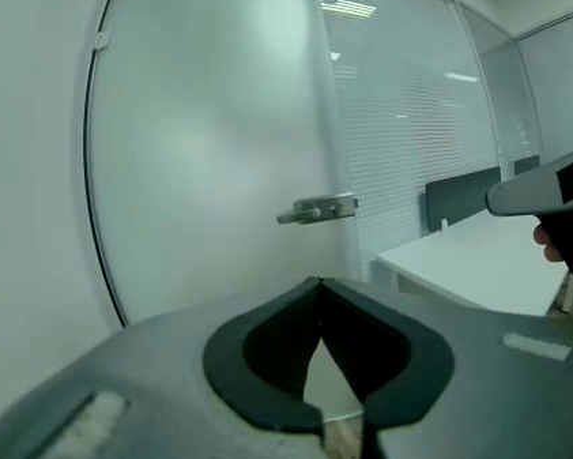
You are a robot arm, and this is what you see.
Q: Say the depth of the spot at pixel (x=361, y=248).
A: 31.4 inches
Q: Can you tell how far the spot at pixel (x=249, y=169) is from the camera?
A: 25.9 inches
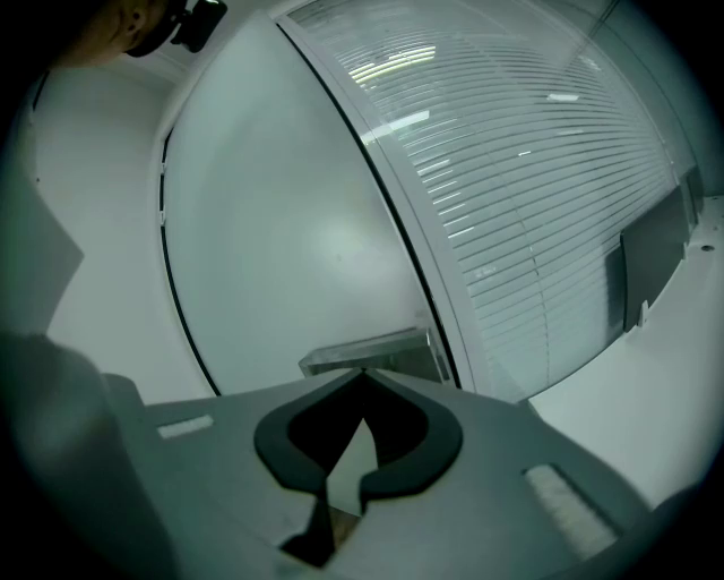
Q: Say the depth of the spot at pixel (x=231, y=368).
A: 18.0 inches
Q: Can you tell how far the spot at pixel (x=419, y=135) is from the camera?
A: 9.3 inches
